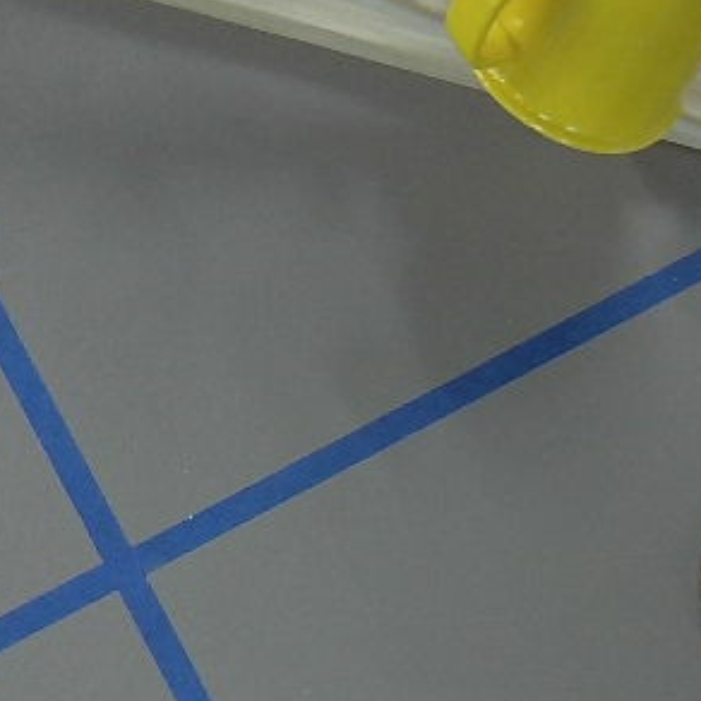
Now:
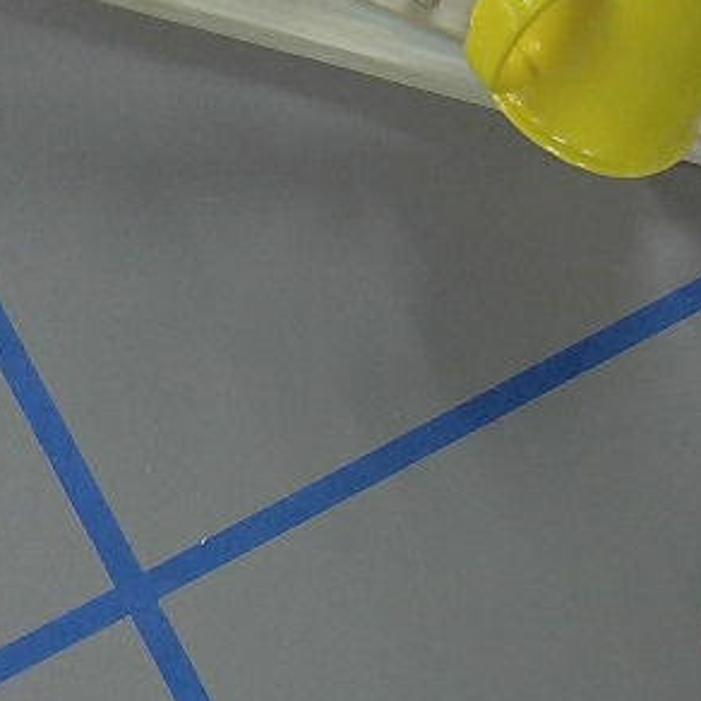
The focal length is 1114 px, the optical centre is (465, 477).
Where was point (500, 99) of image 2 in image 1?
[483, 76]
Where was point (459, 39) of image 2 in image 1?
[441, 16]
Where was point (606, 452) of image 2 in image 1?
[591, 430]
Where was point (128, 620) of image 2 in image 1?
[116, 595]
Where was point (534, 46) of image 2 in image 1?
[515, 23]
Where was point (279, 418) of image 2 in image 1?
[266, 396]
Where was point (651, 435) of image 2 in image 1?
[636, 413]
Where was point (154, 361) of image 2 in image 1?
[143, 339]
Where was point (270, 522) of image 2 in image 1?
[257, 499]
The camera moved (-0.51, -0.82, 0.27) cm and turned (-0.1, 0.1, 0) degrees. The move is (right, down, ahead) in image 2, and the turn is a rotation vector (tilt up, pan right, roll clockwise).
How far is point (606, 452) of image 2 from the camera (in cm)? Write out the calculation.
Same point in image 1: (591, 430)
Lens distortion: small
Without the rotation = (591, 430) rotated by (0.1, -0.1, 0) degrees = (589, 428)
Disparity in y = 428 − 452 = -24 px
Pixels from centre = 428 − 477 = -49 px
Depth = (focal length × move down − pixels from centre × move ahead) / disparity = (1114 × (-0.82) − (-49) × 0.27) / (-24) = (-913.48 − (-13.23)) / (-24) = -900.25 / (-24) = 37.5 cm
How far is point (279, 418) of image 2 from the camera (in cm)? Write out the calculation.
Same point in image 1: (266, 396)
Lens distortion: small
Without the rotation = (266, 396) rotated by (0.1, -0.1, 0) degrees = (264, 394)
Disparity in y = 394 − 418 = -24 px
Pixels from centre = 394 − 477 = -83 px
Depth = (focal length × move down − pixels from centre × move ahead) / disparity = (1114 × (-0.82) − (-83) × 0.27) / (-24) = (-913.48 − (-22.41)) / (-24) = -891.07 / (-24) = 37.1 cm
